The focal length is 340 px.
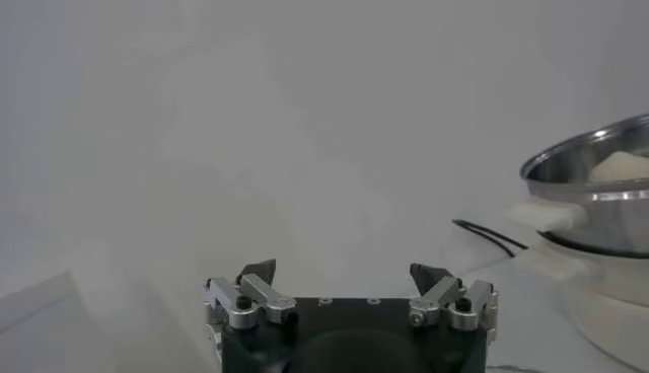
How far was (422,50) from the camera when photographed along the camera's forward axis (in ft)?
1.969

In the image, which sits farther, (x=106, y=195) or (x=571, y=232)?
(x=106, y=195)

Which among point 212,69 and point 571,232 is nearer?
point 571,232

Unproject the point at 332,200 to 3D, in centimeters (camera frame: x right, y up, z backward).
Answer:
(1.4, -1.5, -63.3)

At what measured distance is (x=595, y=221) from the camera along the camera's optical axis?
0.329 metres

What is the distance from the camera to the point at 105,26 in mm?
561

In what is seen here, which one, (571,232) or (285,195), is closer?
(571,232)

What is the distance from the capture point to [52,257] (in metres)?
0.599

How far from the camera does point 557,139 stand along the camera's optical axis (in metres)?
0.628

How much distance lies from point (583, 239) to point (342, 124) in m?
0.397

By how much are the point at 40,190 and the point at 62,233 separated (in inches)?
3.33

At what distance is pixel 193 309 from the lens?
644 mm

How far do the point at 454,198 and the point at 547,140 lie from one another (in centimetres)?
20.2

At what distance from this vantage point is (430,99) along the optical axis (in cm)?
61.4

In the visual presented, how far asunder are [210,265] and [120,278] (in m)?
0.166

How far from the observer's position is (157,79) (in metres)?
0.578

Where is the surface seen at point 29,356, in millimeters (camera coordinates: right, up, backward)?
(-451, -251, -509)

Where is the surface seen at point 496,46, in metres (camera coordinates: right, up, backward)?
(0.312, 0.265, -0.603)

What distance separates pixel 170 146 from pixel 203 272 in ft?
0.789

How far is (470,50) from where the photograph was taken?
602mm

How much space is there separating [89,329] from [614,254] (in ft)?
2.521
